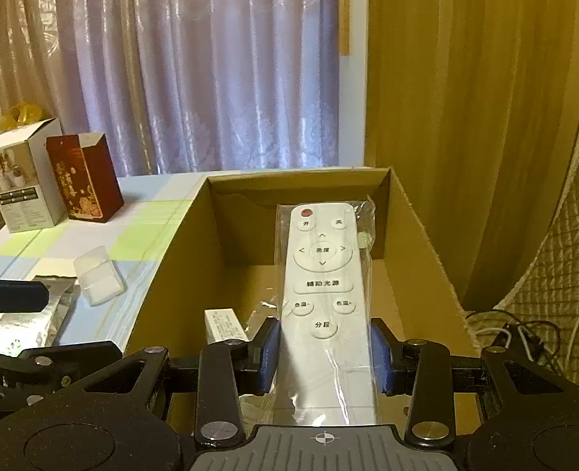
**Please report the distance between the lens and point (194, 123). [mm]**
about 1506 millimetres

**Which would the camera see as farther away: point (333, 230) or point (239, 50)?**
point (239, 50)

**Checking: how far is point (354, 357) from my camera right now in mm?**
about 128 millimetres

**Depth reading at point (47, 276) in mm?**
about 441 millimetres

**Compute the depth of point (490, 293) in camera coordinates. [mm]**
about 879 millimetres

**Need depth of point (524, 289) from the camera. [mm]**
about 723 millimetres

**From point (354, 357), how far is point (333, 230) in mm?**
about 72 millimetres

